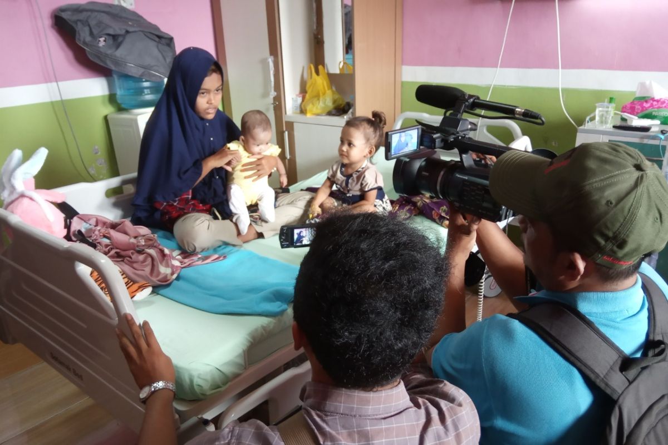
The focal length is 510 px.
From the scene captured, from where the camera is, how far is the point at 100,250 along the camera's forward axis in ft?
5.35

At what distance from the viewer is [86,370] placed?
4.71ft

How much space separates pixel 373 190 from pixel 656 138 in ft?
3.90

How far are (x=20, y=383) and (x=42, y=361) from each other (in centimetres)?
15

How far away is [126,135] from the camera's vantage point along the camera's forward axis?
2.92 m

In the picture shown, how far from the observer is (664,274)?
234 cm

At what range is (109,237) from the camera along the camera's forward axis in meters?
1.67

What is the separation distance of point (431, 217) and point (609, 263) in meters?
1.43

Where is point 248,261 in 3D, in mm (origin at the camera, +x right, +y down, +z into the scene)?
(-305, 140, 1826)

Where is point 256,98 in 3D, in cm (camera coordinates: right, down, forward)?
(-53, -85, 349)

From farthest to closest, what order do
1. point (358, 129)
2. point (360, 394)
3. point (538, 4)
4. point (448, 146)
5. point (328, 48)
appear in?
1. point (328, 48)
2. point (538, 4)
3. point (358, 129)
4. point (448, 146)
5. point (360, 394)

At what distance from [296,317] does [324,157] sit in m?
2.59

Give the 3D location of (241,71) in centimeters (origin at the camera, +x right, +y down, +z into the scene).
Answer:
(-62, -101, 342)

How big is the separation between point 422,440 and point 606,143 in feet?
1.65

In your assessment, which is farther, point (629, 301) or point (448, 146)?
point (448, 146)

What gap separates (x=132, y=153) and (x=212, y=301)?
1730 mm

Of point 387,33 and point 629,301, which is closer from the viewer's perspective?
point 629,301

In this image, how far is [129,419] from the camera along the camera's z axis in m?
1.34

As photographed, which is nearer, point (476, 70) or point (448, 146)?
point (448, 146)

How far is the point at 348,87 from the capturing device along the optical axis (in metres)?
3.35

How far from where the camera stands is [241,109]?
354 cm

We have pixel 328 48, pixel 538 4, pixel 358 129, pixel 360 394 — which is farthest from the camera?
pixel 328 48

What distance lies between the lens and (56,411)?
6.04 feet
